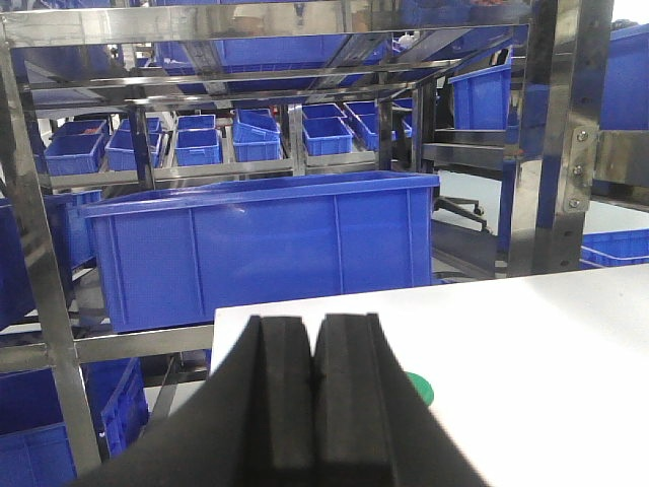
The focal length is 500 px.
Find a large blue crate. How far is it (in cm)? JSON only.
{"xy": [265, 245], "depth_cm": 65.9}
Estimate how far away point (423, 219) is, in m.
0.683
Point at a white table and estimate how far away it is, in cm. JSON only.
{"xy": [527, 355], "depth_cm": 47.8}
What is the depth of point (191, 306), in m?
0.661
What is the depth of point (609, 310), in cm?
54.9
